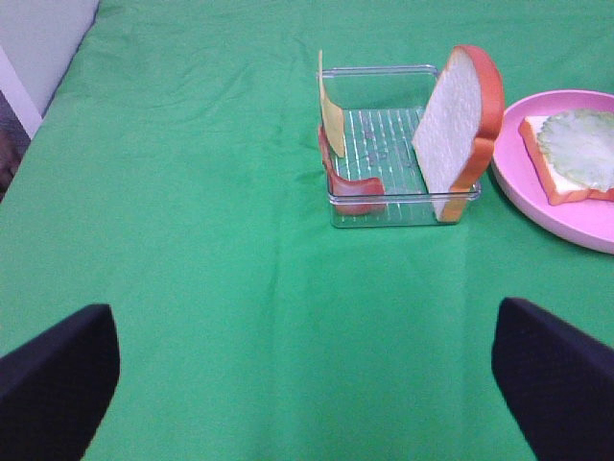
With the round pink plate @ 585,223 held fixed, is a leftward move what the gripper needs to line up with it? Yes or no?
no

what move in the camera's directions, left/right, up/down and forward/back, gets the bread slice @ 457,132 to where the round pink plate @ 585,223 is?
right by 5.1 in, then down by 3.1 in, then forward by 1.4 in

